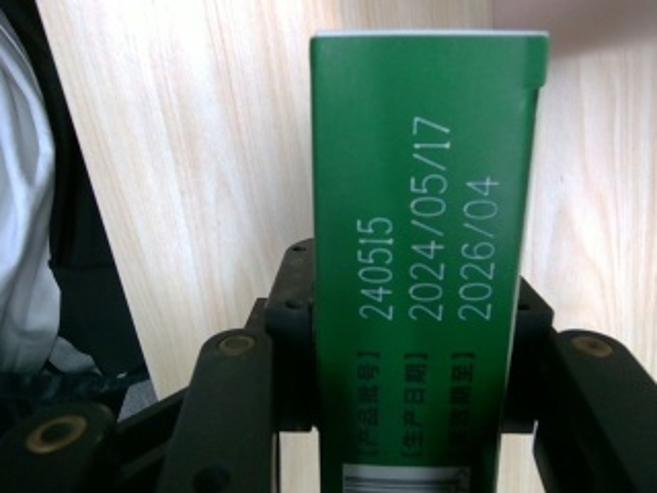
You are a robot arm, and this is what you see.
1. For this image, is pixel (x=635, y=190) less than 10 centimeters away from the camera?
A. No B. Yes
A
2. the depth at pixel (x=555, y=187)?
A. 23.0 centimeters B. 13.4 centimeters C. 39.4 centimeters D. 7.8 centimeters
A
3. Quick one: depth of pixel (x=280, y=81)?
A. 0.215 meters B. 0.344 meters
A
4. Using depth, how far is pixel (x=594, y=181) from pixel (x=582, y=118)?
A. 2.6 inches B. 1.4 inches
B
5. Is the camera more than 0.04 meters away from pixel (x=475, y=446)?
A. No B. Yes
B
